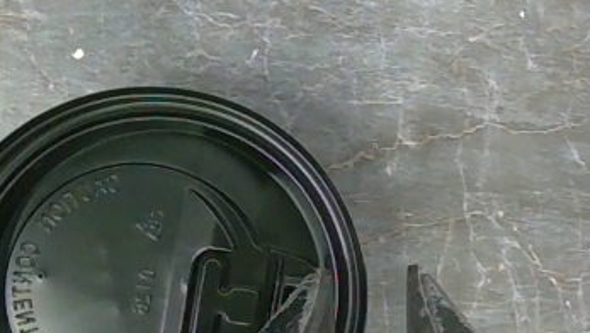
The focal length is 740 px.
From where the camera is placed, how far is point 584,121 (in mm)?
197

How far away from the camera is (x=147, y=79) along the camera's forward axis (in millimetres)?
197

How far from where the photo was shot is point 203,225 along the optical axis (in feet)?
0.56

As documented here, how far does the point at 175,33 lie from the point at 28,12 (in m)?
0.04

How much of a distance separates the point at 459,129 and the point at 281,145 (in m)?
0.06

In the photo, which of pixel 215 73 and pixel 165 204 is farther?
pixel 215 73

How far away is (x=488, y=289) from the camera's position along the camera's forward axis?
19.8 cm

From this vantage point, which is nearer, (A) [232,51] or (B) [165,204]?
(B) [165,204]

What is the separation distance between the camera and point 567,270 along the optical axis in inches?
7.80

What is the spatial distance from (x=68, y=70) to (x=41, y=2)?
0.71 inches

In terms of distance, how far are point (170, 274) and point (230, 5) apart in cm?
7.2

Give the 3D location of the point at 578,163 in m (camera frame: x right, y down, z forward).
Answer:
(0.079, -0.001, 0.197)

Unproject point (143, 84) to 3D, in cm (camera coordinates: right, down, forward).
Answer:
(-3.8, -2.1, 19.7)

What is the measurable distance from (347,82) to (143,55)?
0.05m

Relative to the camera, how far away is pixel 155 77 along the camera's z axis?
0.20 m

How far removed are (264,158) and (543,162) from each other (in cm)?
8.0

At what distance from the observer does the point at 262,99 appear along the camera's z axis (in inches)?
7.76

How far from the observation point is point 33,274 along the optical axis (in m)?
0.17

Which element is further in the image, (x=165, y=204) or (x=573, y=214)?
(x=573, y=214)

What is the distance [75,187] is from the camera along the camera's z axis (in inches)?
6.66

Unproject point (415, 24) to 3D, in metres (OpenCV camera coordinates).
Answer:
(0.033, -0.038, 0.196)
